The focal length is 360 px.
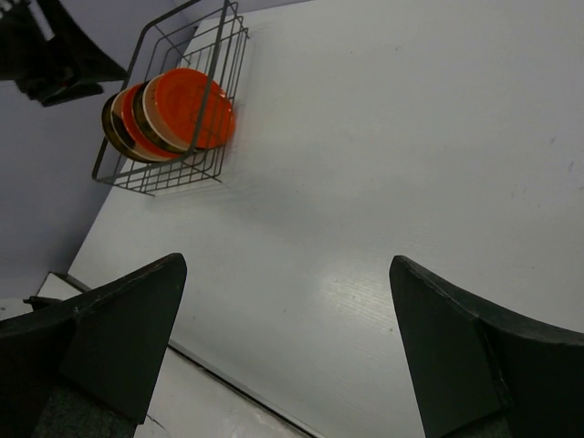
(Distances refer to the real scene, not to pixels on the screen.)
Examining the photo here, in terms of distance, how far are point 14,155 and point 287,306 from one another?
64.0 centimetres

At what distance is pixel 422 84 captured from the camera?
1.674 feet

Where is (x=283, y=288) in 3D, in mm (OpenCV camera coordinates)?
(-23, 100, 497)

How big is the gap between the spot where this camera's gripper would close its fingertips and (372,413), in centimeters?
31.7

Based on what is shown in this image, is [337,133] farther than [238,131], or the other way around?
[238,131]

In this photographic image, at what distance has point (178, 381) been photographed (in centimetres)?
51.7

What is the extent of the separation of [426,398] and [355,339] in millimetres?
331

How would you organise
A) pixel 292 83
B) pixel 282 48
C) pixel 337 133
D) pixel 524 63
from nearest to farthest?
pixel 524 63, pixel 337 133, pixel 292 83, pixel 282 48

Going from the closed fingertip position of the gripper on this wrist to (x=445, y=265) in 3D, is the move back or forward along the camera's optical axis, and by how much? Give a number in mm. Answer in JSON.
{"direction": "forward", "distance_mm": 256}

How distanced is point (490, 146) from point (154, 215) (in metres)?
0.586

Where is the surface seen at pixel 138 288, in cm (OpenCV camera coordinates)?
(-4.9, 2.2, 10.7)

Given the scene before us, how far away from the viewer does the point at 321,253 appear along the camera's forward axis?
1.605 ft

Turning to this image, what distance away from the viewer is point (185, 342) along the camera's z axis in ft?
1.788

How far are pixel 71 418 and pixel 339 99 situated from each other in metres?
0.562

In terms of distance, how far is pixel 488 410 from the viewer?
0.071 metres

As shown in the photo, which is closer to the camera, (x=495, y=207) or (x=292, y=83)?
(x=495, y=207)

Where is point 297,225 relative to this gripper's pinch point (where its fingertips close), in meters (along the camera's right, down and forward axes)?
(0.001, -0.005, 0.376)

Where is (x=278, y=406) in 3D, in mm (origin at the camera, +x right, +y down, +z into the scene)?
(-26, 234, 438)

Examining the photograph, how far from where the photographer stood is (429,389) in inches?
4.07

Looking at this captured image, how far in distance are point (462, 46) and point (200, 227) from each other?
1.623 ft

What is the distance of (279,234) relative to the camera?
1.754ft

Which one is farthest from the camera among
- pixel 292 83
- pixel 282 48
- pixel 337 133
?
pixel 282 48

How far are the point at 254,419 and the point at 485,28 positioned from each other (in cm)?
60.5

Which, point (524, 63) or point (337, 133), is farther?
point (337, 133)

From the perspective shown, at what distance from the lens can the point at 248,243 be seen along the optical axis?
558 mm

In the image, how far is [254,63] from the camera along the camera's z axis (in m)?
0.725

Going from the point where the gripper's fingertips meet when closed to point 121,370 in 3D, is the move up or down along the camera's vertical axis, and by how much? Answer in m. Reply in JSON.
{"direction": "down", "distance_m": 0.023}
